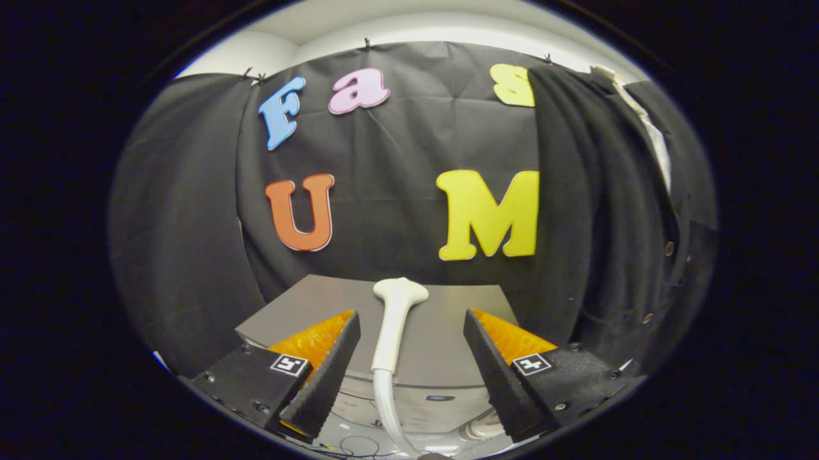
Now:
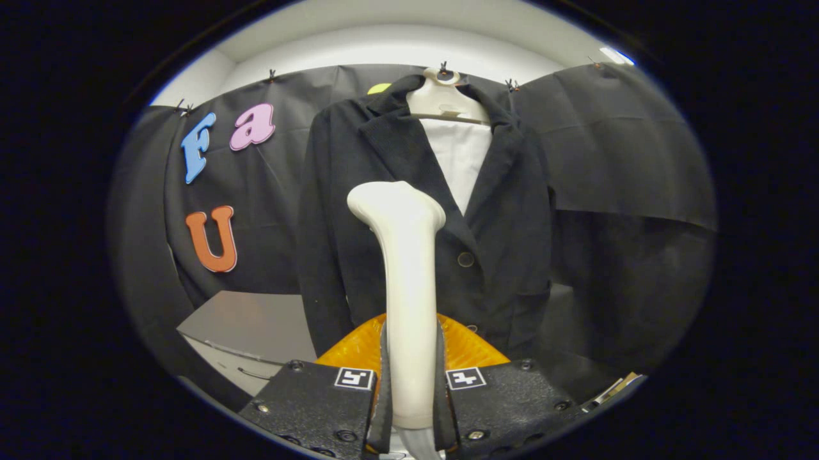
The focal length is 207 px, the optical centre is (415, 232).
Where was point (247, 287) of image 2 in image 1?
[339, 271]
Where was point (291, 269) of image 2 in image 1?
[404, 252]
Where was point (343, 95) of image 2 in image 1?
[464, 69]
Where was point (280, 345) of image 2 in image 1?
[430, 357]
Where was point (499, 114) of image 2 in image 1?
out of view
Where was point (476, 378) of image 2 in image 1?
on the gripper
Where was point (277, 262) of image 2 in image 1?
[387, 243]
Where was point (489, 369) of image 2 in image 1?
on the gripper
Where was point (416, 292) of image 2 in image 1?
moved
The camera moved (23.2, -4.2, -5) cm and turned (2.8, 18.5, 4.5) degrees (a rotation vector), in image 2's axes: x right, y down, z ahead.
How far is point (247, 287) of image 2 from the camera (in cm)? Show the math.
Match in image 1: (339, 271)
Lens distortion: too large to triangulate
Depth by eye: about 61.2 cm
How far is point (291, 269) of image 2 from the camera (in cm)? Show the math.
Match in image 1: (404, 252)
Lens distortion: too large to triangulate
Depth by eye: about 66.1 cm
